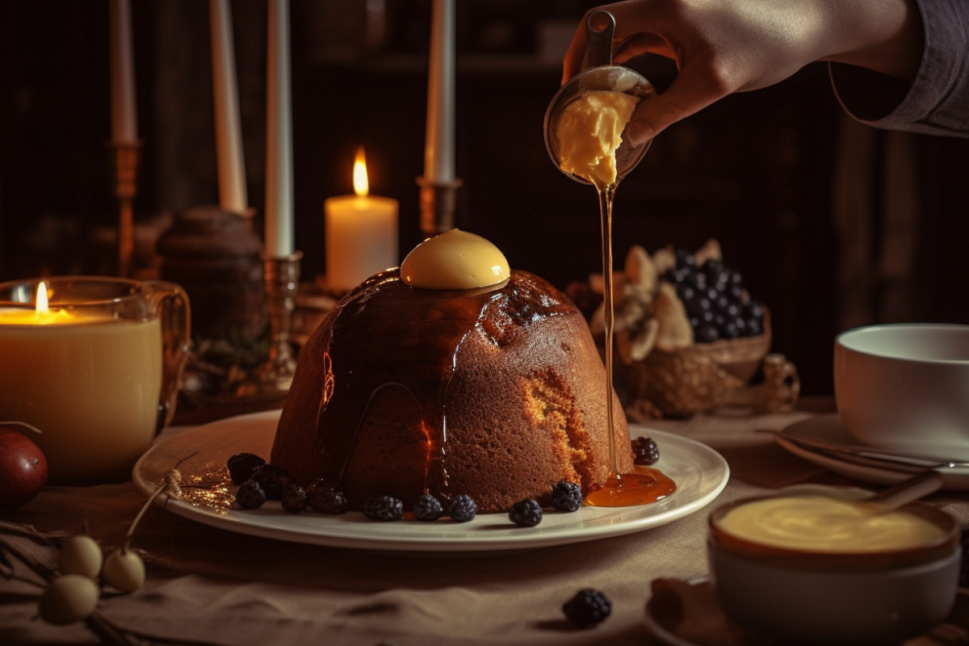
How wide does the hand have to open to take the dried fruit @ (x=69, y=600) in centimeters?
2.1

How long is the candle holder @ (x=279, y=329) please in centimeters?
9.1

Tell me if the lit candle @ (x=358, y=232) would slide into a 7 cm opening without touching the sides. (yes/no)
yes

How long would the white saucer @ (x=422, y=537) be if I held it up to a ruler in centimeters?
28.1

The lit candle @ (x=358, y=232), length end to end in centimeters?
10.0

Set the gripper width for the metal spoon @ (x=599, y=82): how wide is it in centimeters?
5.1

